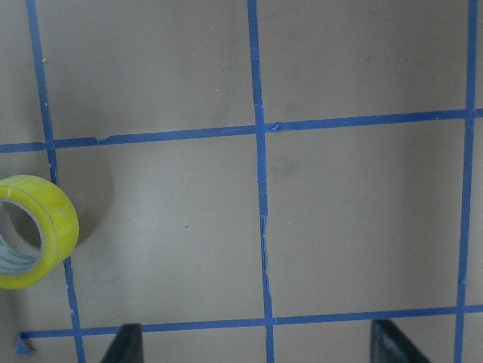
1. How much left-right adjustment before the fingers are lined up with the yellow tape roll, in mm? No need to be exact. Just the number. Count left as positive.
245
